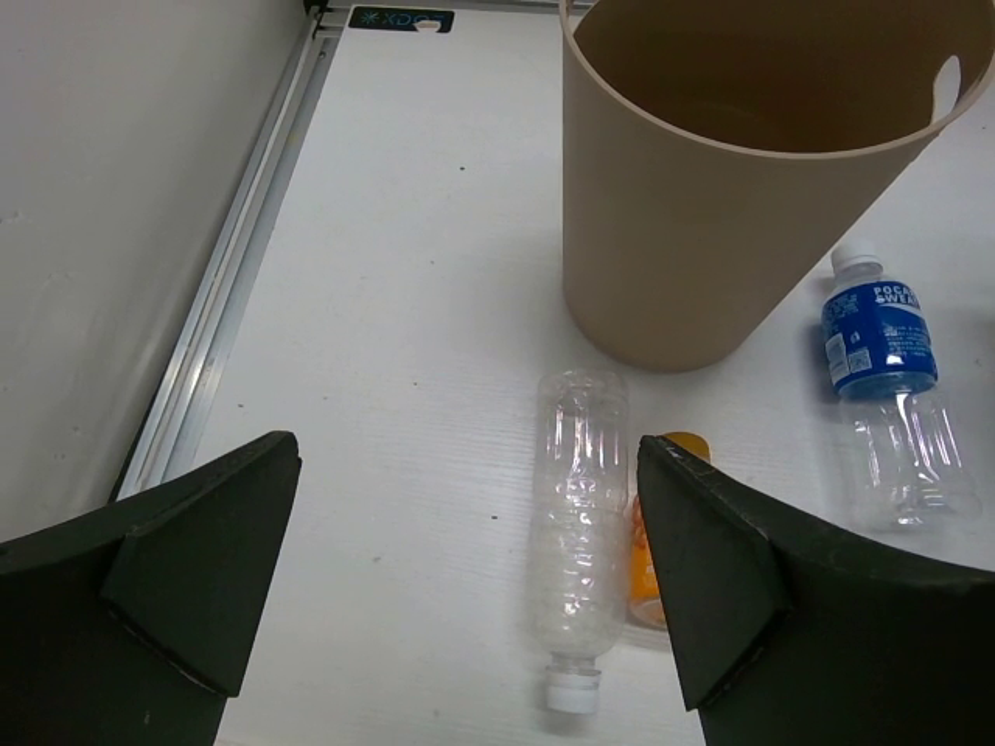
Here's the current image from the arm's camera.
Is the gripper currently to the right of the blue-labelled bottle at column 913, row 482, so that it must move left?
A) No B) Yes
A
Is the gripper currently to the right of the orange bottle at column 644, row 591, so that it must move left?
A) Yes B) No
B
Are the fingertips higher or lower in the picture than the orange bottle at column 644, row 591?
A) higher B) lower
A
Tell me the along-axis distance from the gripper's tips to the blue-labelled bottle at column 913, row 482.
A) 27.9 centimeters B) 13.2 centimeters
B
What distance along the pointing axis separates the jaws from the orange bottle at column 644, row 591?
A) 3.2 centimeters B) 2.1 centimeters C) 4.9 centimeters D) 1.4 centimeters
C
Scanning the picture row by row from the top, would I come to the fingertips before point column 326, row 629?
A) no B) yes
B
